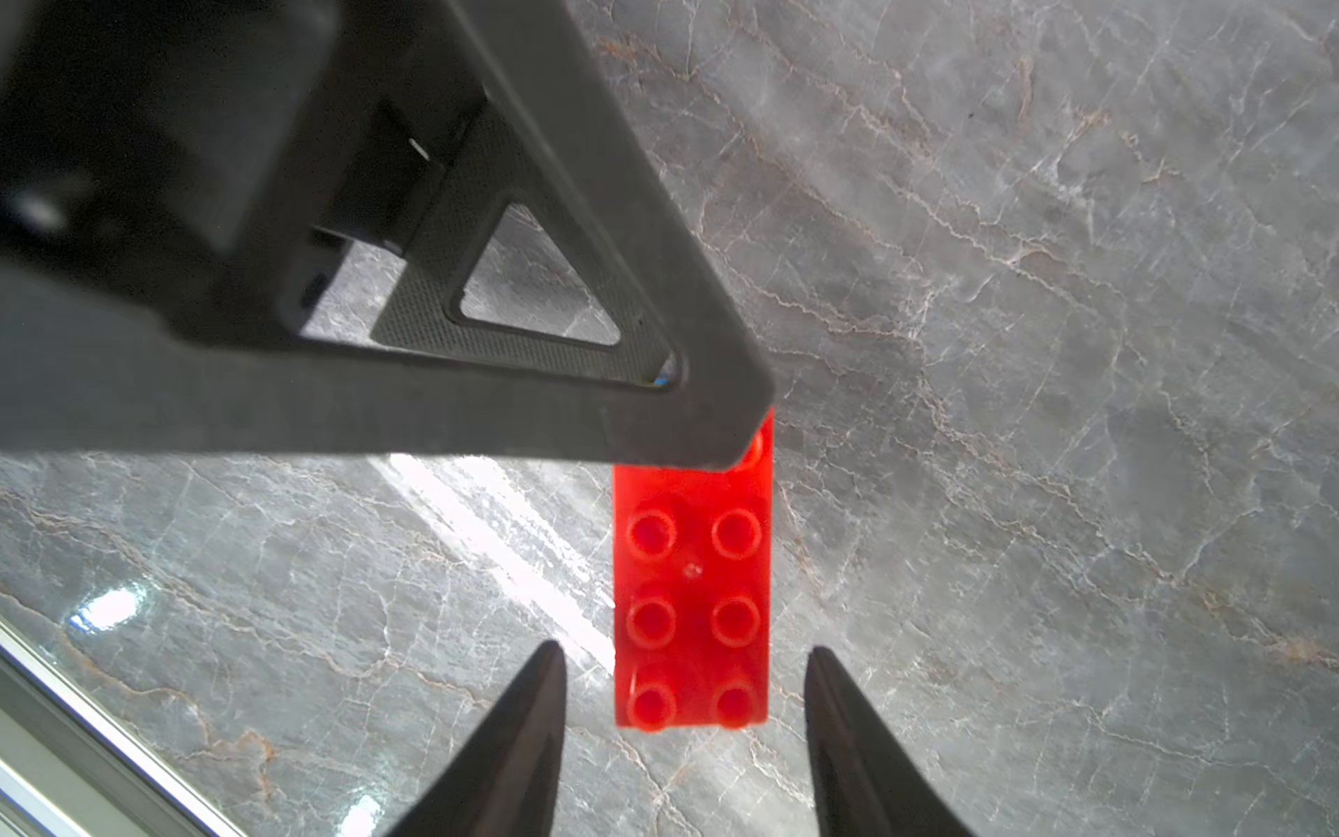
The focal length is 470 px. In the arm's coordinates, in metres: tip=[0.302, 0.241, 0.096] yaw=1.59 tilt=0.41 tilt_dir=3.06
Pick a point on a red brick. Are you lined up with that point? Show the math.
Red brick: pixel (692, 580)
Where the gripper would land: (685, 674)
Offset right in the image ~ 0.001 m
Offset up in the image ~ 0.021 m
Image right, in the arm's axes = (cos(yaw), sin(yaw)) = (cos(1.59), sin(1.59)) = (-0.019, 1.000)
Image up, in the arm's axes = (-sin(yaw), cos(yaw)) = (-1.000, -0.019)
Move = offset right * image right + offset up * image up = 0.001 * (-0.019, 1.000) + 0.021 * (-1.000, -0.019) = (-0.021, 0.001) m
Goal = tip + move = (0.302, 0.241) + (-0.021, 0.001) = (0.281, 0.242) m
Distance to move = sqrt((-0.021)**2 + 0.001**2) = 0.021 m
Lined up (within 0.02 m)? 0.021 >= 0.02, so no
